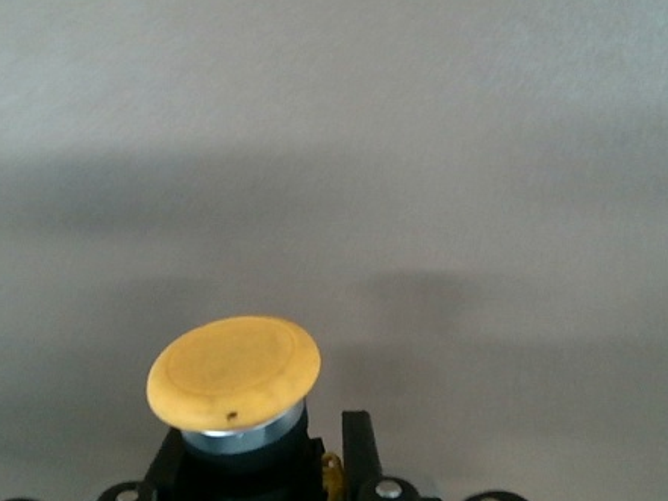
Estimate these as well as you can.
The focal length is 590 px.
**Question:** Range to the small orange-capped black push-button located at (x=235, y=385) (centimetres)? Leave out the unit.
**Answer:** 12.8

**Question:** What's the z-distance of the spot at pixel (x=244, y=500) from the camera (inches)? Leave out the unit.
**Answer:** 5.2

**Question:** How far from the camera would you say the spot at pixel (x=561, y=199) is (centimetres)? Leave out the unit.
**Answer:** 20.5

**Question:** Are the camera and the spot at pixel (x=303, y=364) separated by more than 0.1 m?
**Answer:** Yes.

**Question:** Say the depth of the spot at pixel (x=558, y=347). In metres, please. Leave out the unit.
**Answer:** 0.217

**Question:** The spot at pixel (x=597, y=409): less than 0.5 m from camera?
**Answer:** Yes.

